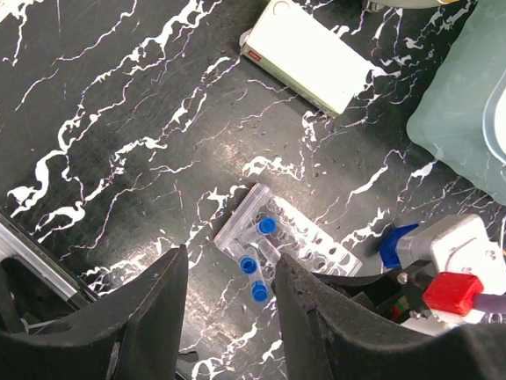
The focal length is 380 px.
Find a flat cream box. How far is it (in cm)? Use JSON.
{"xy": [308, 52], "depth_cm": 34.5}
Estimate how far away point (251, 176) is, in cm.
38.9
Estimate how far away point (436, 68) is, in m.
0.41
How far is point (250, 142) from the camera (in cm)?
38.4
